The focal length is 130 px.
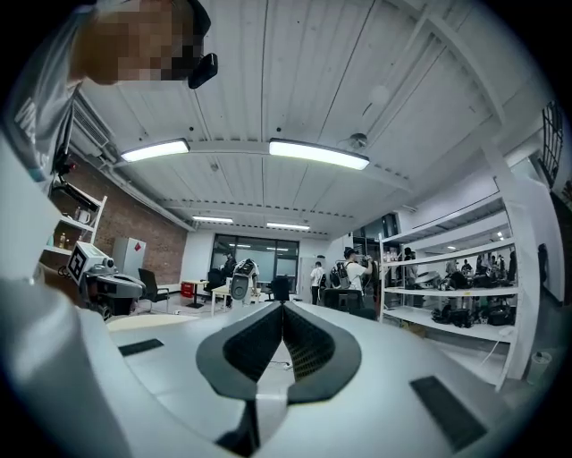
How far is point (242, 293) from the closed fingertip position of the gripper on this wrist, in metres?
2.513

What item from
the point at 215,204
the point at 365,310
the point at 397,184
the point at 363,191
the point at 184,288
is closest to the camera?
the point at 365,310

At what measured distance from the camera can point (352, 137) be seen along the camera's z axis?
1.138 meters

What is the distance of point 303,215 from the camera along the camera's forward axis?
3849mm

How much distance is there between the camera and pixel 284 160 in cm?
205.1

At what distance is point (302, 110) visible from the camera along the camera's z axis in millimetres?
1222

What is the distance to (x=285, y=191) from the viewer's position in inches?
115.60

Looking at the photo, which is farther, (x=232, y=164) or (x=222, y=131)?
(x=232, y=164)

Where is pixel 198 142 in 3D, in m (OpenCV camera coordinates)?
(-1.215, -1.372, 1.603)

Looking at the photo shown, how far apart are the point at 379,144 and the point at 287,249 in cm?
441.1

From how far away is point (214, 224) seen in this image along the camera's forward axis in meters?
4.922

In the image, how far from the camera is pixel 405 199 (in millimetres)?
2139

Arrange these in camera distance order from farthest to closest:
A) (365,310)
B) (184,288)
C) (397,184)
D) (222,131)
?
(184,288)
(397,184)
(222,131)
(365,310)

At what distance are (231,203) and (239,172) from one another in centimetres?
139.5

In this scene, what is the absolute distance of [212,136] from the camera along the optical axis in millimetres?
1569

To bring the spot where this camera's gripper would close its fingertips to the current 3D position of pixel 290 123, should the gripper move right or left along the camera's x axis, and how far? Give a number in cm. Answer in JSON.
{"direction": "right", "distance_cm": 13.5}

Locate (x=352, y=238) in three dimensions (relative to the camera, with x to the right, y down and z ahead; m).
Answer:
(3.126, 0.153, 5.472)

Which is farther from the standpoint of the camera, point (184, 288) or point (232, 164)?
point (184, 288)

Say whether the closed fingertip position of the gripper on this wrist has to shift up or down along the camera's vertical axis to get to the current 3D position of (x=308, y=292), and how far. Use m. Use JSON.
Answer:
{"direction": "down", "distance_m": 2.050}

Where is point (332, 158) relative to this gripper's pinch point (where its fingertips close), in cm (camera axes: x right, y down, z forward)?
(63.5, -96.9, 133.6)

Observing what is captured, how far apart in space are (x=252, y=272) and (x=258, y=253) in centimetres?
258.1

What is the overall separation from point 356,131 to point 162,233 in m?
5.527

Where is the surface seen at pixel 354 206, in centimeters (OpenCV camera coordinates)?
(191.3, -74.5, 321.8)

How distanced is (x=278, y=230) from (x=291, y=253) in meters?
1.054

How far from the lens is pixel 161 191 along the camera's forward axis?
114.66 inches

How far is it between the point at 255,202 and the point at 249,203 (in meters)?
0.163

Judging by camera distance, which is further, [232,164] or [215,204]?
[215,204]
